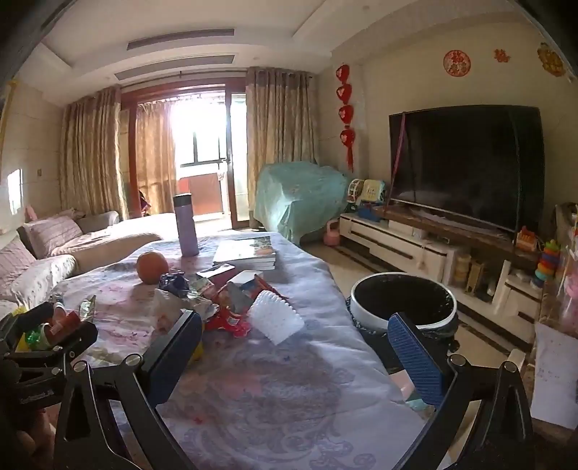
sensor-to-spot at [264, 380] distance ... 0.25 metres
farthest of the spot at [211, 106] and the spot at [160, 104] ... the spot at [211, 106]
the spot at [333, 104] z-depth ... 2.51 metres
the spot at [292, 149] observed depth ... 2.94 metres
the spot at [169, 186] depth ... 3.50 metres
